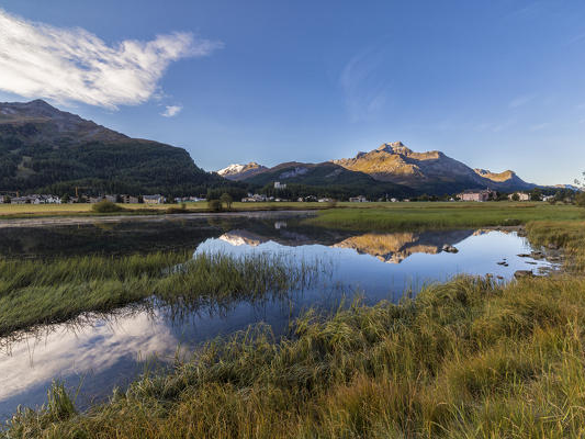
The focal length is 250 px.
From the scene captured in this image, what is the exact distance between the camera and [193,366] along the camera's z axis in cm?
622

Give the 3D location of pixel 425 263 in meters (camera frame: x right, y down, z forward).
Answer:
(10.61, 3.63, 19.68)

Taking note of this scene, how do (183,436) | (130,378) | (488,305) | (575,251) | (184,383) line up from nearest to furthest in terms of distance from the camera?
(183,436) → (184,383) → (130,378) → (488,305) → (575,251)

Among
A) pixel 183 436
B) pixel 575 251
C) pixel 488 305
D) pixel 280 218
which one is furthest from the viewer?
pixel 280 218

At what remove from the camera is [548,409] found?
294 cm

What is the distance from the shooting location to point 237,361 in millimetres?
6372

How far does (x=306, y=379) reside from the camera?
19.3 ft

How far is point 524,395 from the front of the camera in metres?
3.64

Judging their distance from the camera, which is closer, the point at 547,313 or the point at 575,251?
the point at 547,313

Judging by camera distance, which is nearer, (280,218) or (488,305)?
(488,305)

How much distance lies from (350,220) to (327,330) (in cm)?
4866

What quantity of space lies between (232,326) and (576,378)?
354 inches

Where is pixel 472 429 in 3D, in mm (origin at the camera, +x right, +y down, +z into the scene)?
(2065, 2424, 2817)

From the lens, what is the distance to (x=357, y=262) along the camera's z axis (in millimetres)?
19808

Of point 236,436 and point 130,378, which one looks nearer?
point 236,436

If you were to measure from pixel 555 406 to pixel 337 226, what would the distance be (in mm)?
46924

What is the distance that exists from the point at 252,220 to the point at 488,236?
173ft

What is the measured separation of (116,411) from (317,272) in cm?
1313

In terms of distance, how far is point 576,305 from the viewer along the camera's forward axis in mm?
6743

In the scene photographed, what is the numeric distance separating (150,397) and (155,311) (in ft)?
22.1

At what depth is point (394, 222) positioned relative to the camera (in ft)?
158

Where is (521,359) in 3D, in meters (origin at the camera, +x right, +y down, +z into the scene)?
(4.43, 2.72, 4.75)

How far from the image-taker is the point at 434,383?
452 centimetres
